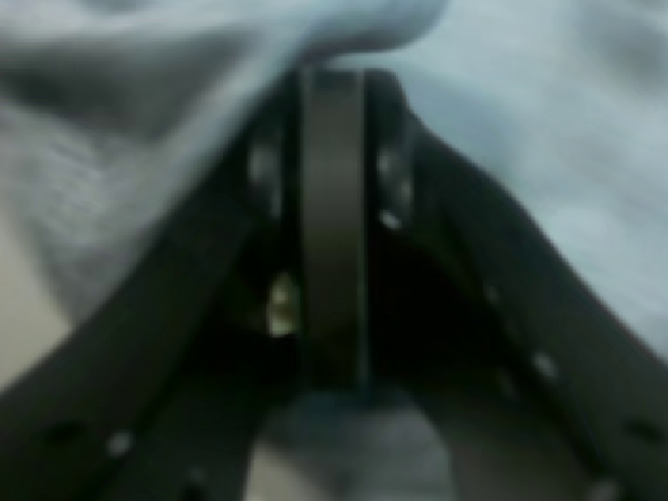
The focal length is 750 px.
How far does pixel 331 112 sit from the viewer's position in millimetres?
92

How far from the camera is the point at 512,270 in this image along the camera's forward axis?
7.6cm

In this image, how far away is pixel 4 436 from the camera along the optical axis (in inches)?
2.36

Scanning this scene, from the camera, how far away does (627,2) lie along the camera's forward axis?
18.0 cm

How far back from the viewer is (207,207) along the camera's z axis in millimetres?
89

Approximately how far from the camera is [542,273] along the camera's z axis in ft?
0.250

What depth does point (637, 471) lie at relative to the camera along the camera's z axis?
54mm
